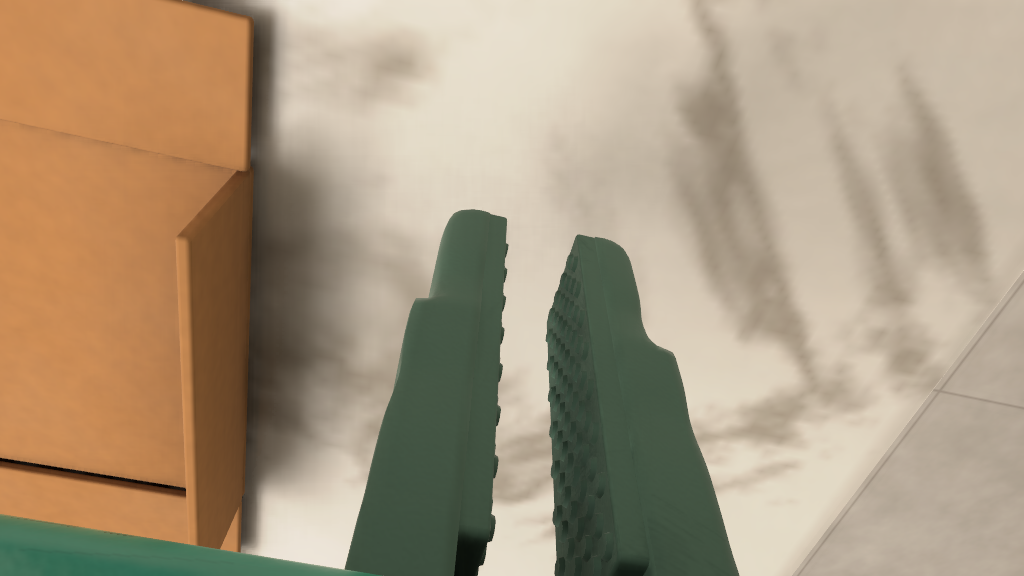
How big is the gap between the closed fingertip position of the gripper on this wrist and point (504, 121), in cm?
3.0

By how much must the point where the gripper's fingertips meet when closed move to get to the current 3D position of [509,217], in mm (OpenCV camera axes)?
(-4, -6, 25)

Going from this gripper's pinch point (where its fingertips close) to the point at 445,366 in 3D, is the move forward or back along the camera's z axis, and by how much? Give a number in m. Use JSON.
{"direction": "back", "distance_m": 0.061}

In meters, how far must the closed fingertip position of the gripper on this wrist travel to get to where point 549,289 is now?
0.039

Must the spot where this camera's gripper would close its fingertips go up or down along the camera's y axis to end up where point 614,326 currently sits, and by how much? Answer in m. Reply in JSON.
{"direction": "down", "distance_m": 0.018}

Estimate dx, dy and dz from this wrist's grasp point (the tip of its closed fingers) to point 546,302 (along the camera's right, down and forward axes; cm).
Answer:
(0.6, 1.6, 3.8)

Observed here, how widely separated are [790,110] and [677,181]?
0.030m

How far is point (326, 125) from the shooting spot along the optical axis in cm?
15.8

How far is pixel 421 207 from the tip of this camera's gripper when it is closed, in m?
0.036

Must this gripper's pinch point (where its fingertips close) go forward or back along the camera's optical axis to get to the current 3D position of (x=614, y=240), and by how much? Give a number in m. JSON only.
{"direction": "forward", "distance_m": 0.028}

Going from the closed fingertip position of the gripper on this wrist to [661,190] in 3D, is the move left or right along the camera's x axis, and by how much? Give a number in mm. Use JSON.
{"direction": "right", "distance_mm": 34}

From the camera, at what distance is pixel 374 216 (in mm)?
171

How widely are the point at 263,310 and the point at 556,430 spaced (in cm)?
11.1

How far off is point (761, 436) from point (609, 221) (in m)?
0.092

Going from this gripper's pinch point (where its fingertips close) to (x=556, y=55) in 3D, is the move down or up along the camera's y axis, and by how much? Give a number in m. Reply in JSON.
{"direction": "up", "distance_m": 0.039}

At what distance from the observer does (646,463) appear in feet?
0.259

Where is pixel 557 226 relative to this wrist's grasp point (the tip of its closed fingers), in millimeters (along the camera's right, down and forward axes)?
(8, -4, 26)

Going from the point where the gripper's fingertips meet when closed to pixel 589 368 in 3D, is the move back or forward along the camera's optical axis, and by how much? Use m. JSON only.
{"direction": "back", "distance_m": 0.050}

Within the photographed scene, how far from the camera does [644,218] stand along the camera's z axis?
0.170 meters

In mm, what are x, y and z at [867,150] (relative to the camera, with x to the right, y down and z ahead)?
(84, -33, 159)
